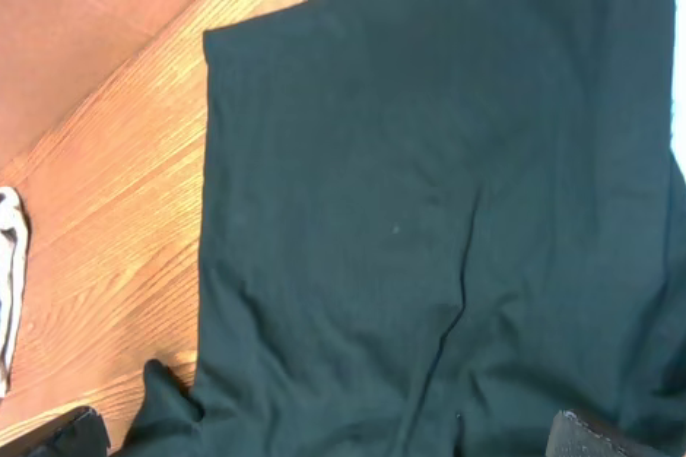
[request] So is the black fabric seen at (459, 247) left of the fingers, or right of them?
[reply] right
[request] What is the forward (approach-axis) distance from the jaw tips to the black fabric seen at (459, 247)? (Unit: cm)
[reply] 26.7
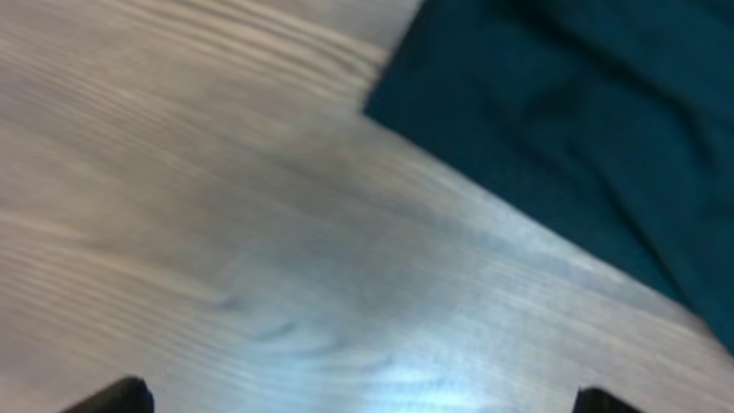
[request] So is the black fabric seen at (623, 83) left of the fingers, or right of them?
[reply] right
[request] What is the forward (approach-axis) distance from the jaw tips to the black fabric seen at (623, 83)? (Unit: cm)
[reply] 17.9
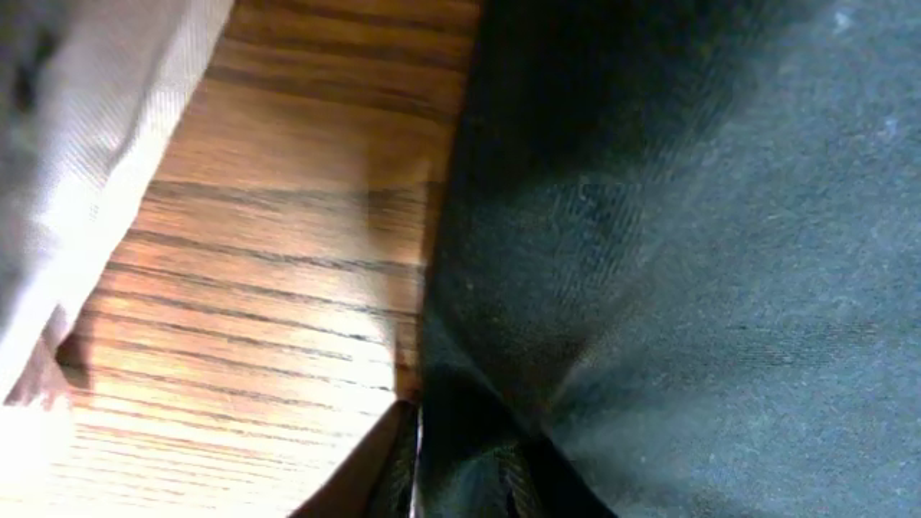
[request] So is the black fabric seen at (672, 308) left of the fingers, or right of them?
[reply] right
